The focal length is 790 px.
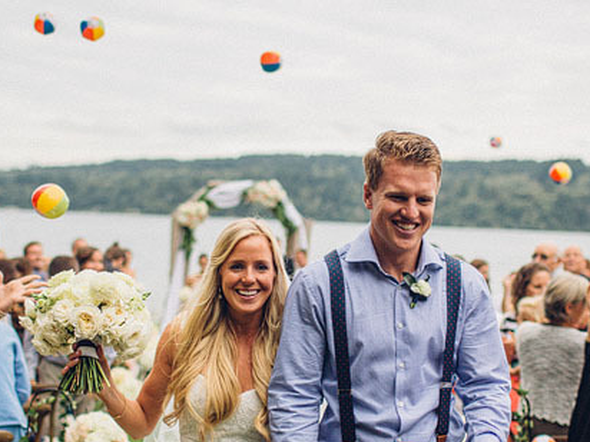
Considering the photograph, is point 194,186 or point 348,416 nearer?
point 348,416

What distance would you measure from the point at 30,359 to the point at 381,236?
18.8 feet

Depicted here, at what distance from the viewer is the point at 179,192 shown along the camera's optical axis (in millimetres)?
47389

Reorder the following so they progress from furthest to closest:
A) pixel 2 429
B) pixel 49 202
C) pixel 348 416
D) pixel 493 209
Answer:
pixel 493 209 → pixel 2 429 → pixel 49 202 → pixel 348 416

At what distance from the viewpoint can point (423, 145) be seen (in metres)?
3.01

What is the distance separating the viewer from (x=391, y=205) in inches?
117

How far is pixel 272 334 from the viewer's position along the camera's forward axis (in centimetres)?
333

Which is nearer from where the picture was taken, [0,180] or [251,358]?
[251,358]

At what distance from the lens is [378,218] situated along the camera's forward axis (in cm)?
307

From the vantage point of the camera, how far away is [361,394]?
2.92 metres

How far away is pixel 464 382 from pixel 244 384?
0.90 metres

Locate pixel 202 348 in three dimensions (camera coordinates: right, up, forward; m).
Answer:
(-0.39, -0.54, 3.31)

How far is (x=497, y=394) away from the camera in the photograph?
294 centimetres

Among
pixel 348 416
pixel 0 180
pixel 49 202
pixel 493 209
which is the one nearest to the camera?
pixel 348 416

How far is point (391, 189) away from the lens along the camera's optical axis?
2981mm

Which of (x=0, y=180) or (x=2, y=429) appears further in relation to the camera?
(x=0, y=180)

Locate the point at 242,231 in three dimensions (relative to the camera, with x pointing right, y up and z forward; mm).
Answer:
(-221, -44, 3325)

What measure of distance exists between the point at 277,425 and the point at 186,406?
1.67 ft

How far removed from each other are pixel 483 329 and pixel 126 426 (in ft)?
5.21

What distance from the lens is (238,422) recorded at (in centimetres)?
318

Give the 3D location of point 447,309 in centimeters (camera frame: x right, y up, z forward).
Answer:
(59, -34, 304)

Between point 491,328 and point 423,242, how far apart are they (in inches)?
17.0

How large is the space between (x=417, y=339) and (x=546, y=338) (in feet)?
10.2
